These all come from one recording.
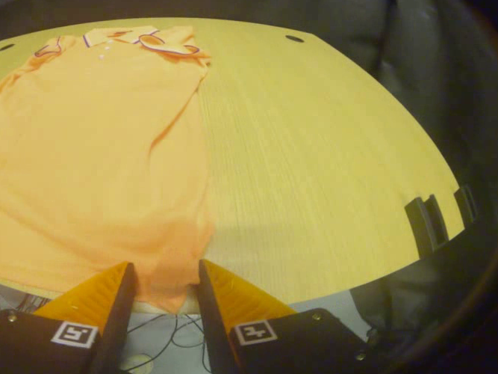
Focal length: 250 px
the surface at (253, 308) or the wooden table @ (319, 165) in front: surface at (253, 308)
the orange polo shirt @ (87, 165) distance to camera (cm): 16.1
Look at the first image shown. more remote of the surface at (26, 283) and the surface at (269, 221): surface at (269, 221)
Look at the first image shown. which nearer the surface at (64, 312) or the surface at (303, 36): surface at (64, 312)
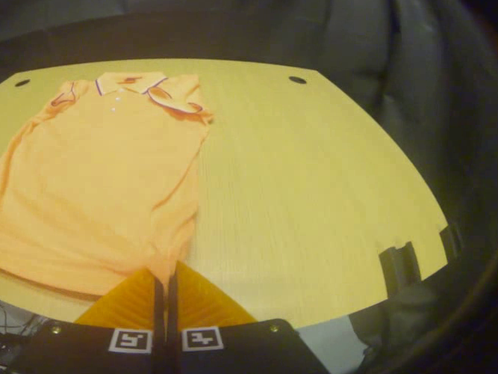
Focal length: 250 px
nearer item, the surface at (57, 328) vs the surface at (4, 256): surface at (57, 328)
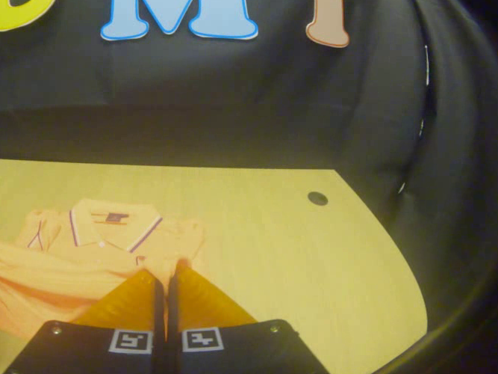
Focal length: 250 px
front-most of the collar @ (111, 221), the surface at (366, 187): collar @ (111, 221)
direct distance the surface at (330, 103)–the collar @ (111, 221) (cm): 61.6
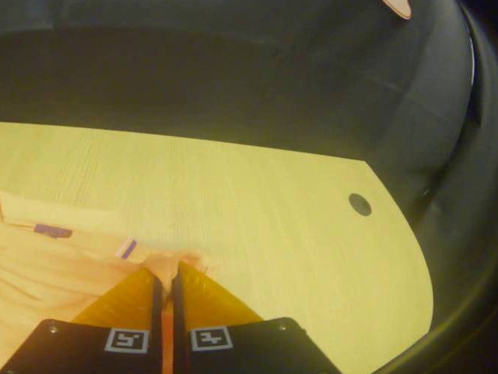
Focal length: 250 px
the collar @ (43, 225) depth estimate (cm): 15.9
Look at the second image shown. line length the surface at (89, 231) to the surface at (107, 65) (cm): 61.6
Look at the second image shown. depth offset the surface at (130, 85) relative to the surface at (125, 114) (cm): 7.4
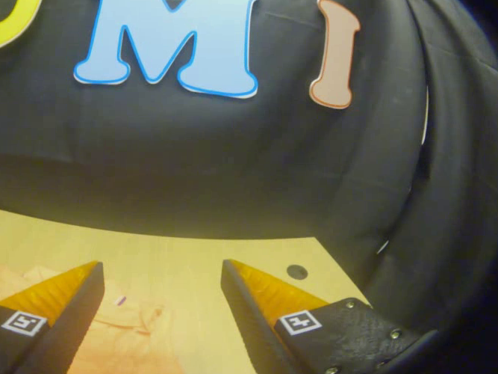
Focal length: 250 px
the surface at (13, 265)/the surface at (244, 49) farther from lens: surface at (244, 49)
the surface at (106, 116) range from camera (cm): 34.7
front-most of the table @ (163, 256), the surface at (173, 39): surface at (173, 39)
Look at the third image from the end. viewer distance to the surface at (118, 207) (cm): 38.6
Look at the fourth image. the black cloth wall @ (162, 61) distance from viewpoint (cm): 24.7
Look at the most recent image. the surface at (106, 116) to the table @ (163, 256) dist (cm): 32.7
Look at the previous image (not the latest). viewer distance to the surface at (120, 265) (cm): 16.8
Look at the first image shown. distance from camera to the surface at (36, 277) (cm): 10.0
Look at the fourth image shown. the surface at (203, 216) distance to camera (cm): 25.0
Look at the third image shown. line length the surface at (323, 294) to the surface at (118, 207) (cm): 40.0
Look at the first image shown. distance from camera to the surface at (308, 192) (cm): 20.9
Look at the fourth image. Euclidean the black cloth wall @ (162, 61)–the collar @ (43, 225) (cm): 26.1
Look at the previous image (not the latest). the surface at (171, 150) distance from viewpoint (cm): 30.8
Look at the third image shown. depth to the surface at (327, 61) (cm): 51.8
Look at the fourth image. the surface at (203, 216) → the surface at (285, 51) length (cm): 27.5
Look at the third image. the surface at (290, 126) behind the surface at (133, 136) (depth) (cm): 10.7
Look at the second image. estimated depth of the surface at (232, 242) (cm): 23.6
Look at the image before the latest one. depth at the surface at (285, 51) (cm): 28.9
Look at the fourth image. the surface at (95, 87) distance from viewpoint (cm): 23.9
